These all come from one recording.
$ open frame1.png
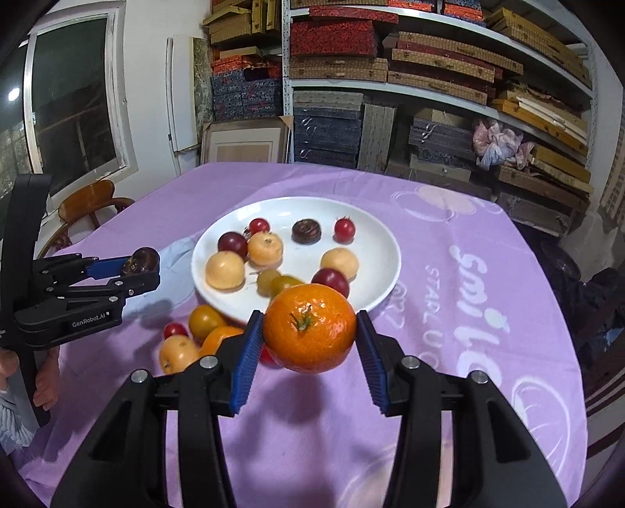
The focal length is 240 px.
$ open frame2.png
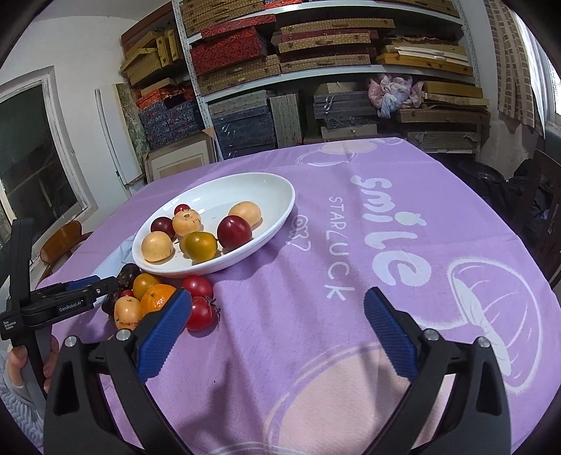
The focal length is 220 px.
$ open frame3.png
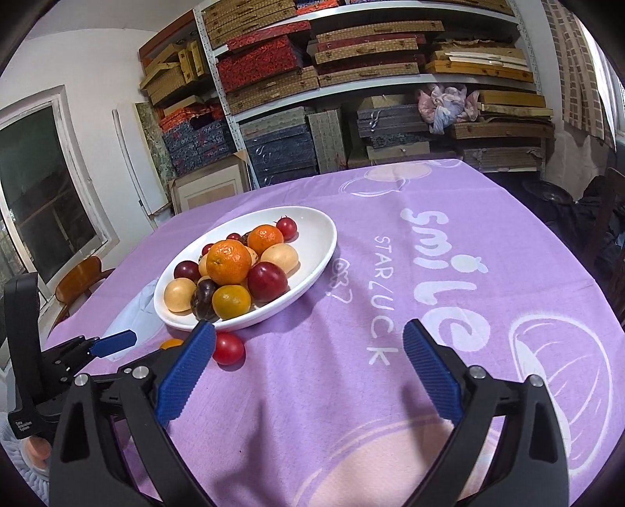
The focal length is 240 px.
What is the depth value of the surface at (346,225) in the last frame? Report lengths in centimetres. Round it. 35
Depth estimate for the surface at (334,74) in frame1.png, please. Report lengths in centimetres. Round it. 98
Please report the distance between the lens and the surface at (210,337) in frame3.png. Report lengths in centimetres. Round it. 10
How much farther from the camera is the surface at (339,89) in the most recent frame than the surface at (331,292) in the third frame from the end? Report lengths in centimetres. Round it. 90
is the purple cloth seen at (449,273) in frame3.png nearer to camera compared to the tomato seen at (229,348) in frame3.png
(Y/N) N
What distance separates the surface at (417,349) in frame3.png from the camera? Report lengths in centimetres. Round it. 9
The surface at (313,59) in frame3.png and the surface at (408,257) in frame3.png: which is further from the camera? surface at (313,59) in frame3.png
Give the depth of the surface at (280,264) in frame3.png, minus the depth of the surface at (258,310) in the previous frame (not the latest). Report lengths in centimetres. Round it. 8
